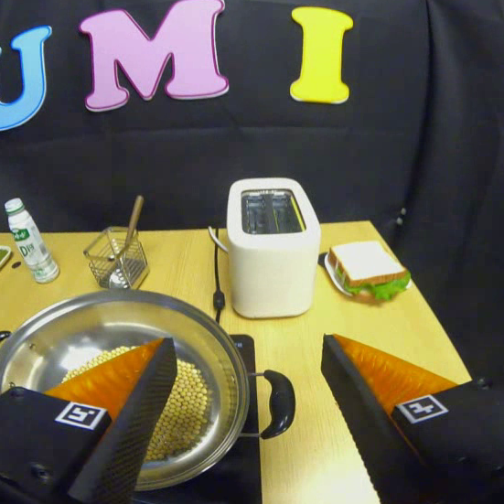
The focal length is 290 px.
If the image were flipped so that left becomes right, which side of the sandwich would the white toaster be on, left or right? Right
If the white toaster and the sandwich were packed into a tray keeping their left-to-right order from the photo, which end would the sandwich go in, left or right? Right
